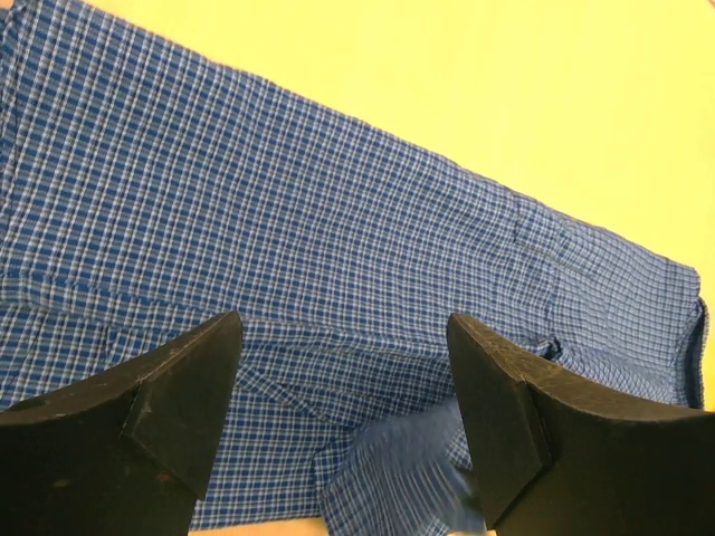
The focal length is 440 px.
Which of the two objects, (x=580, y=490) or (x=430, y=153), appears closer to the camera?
(x=580, y=490)

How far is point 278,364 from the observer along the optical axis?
0.27 m

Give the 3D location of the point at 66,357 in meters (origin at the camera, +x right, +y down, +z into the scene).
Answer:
(-0.150, 0.042, 0.220)

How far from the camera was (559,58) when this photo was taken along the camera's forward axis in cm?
39.1

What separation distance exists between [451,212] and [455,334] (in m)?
0.21

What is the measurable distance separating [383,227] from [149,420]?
24.0 centimetres

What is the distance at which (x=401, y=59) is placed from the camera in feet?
1.03

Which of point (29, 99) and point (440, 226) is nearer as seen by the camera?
point (29, 99)

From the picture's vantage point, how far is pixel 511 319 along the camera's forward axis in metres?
0.36

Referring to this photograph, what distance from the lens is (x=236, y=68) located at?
10.16 inches

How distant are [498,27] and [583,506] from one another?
0.38m

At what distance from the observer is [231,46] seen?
258mm

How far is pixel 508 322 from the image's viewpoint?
1.174 feet

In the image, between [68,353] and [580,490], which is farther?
[68,353]

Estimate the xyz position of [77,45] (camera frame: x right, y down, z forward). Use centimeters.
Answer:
(-13.8, -11.2, 21.1)

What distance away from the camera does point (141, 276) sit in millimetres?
233

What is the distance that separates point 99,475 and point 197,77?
0.23 metres

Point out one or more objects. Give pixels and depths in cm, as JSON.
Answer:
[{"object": "checked fabric", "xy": [279, 223], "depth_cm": 27.2}]
